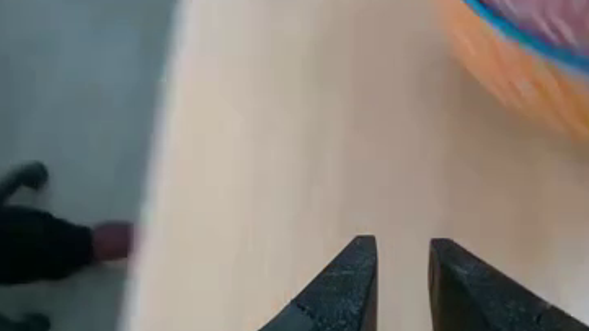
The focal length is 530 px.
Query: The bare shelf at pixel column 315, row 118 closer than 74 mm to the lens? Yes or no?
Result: No
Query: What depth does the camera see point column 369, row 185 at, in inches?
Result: 6.3 in
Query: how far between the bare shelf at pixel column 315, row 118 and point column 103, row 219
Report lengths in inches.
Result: 46.1 in
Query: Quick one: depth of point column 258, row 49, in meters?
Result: 0.190 m
